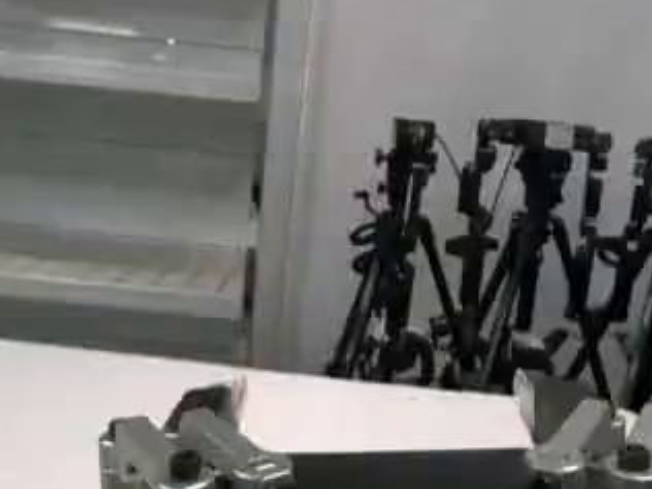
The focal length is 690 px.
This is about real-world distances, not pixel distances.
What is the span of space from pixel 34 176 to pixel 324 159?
2.110ft

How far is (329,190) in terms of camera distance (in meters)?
1.645

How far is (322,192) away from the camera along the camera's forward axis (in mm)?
1642

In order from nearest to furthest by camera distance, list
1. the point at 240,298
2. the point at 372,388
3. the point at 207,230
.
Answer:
the point at 372,388
the point at 240,298
the point at 207,230

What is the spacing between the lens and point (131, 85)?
1.125 meters

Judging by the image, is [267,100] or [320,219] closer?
[267,100]

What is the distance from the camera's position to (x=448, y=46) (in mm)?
1612

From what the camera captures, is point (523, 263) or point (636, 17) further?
point (636, 17)

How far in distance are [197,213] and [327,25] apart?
0.534m

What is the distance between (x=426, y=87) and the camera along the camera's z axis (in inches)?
64.08

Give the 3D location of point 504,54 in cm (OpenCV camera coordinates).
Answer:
(42.9, -45.4, 161.2)

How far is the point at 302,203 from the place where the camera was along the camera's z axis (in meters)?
1.647

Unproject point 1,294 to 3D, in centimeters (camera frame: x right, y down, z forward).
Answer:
(-53.9, 8.2, 117.0)

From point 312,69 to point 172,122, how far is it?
0.360 m

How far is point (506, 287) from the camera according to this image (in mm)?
1275

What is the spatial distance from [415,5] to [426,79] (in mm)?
172

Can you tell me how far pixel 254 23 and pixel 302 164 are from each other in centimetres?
33.6

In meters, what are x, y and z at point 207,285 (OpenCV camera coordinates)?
(-0.208, 0.073, 1.228)

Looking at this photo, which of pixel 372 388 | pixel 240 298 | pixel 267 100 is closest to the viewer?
pixel 372 388

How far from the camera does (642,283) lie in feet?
4.530

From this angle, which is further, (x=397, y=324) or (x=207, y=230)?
(x=207, y=230)

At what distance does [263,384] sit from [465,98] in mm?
1163

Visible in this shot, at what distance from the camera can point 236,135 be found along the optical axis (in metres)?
1.477
